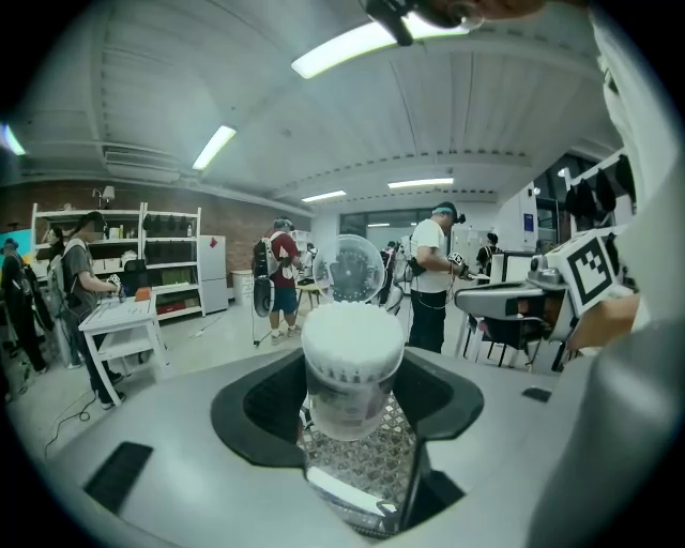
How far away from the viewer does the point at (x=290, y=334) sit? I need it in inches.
89.6 inches
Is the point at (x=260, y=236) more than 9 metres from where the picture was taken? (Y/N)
N
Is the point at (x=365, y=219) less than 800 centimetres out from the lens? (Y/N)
Y
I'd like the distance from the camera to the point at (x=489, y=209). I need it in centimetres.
336.2 centimetres
